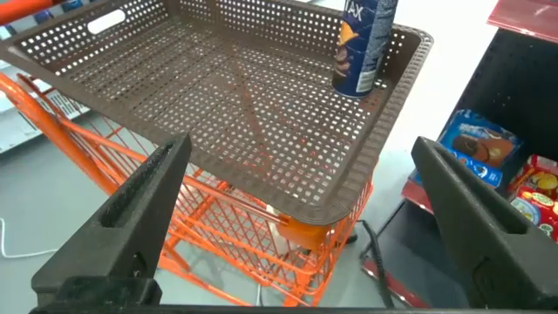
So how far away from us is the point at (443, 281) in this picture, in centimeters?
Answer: 94.3
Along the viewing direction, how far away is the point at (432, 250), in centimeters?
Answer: 100.7
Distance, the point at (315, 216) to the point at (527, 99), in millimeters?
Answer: 668
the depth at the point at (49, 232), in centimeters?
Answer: 114.5
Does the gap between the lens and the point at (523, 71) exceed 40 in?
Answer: nope
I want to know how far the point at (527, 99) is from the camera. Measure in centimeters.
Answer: 61.5
